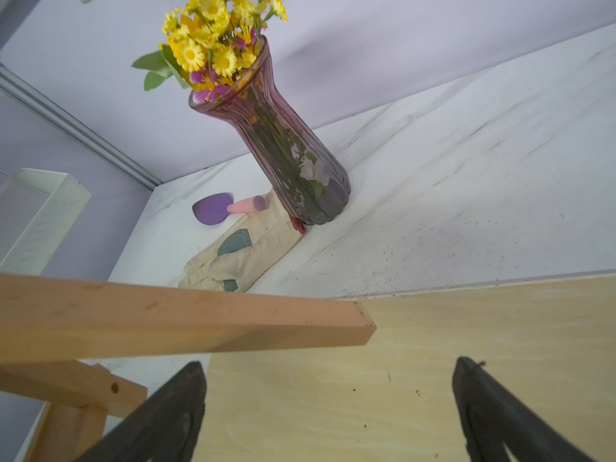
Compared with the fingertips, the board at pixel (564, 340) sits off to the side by 20 centimetres to the right.
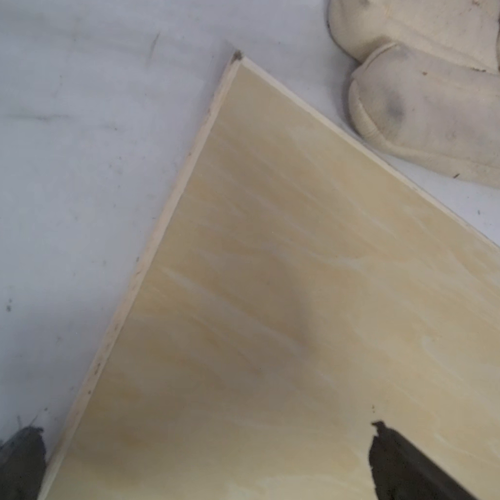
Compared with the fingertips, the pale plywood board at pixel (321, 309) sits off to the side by 4 centimetres to the right.
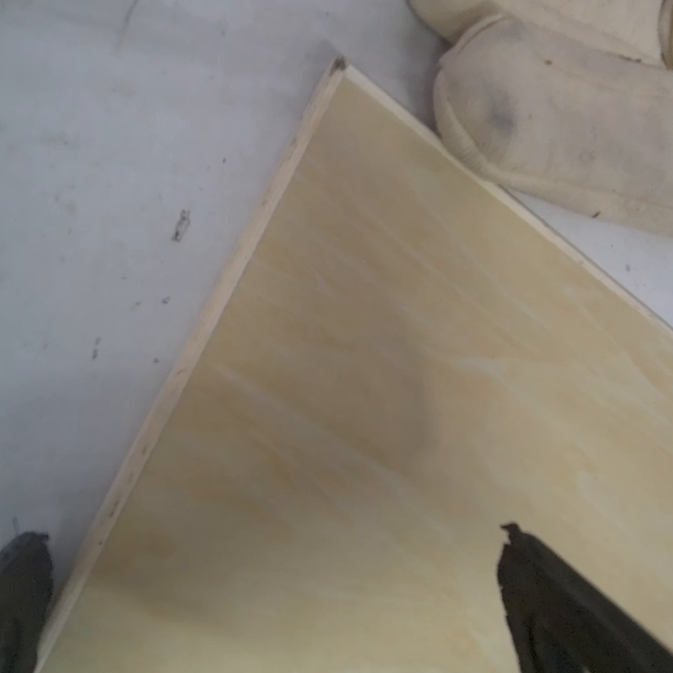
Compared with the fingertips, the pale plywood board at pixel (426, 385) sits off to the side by 4 centimetres to the right.
